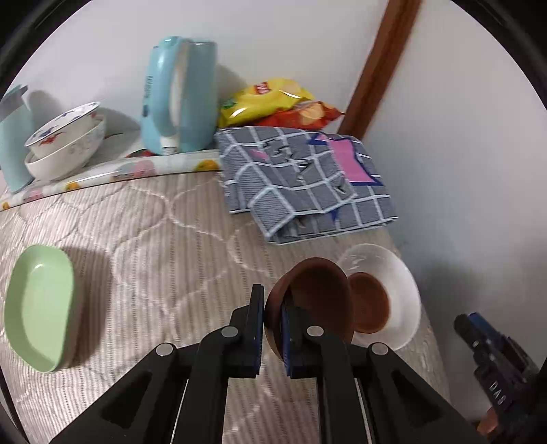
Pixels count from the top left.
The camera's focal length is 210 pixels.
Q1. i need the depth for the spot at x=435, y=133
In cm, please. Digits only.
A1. 28.9

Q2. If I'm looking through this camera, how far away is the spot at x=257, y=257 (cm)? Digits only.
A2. 25.0

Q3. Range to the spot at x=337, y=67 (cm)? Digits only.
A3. 36.5

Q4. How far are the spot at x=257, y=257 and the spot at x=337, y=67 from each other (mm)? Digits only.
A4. 489

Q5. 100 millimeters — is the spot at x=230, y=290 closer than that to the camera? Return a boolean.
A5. false

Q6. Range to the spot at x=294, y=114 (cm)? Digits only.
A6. 31.8

